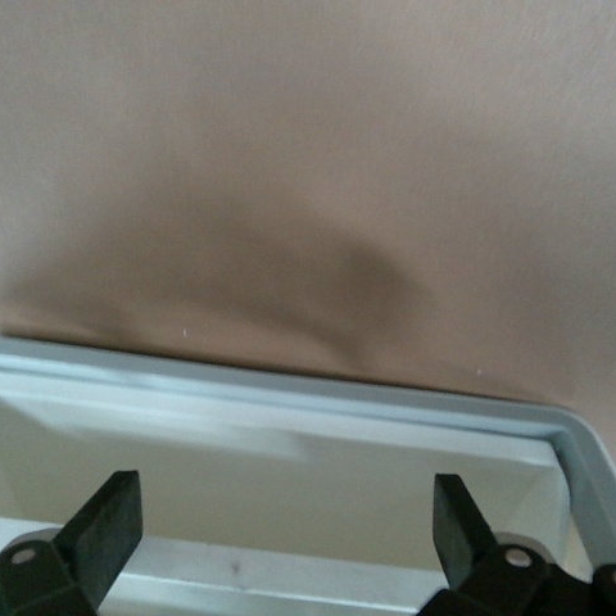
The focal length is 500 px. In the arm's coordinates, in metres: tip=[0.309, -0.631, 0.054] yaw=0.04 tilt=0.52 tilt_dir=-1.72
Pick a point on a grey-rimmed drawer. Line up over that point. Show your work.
Grey-rimmed drawer: at (290, 386)
Spot straight below the gripper: (304, 398)
Error right in the picture ≈ -0.007 m
Error up in the picture ≈ 0.001 m
Picture right, in the arm's axes = (cos(yaw), sin(yaw)) = (cos(0.04), sin(0.04)) = (0.999, 0.040)
Picture up, in the arm's axes = (-sin(yaw), cos(yaw)) = (-0.040, 0.999)
Move = error right * picture right + error up * picture up = -0.007 * (0.999, 0.040) + 0.001 * (-0.040, 0.999) = (-0.007, 0.001) m
New position = tip + move = (0.309, -0.631) + (-0.007, 0.001) = (0.302, -0.630) m
Length of the move = sqrt((-0.007)^2 + 0.001^2) = 0.007 m
Lined up before moving (within 0.02 m)? 0.007 < 0.02, so yes
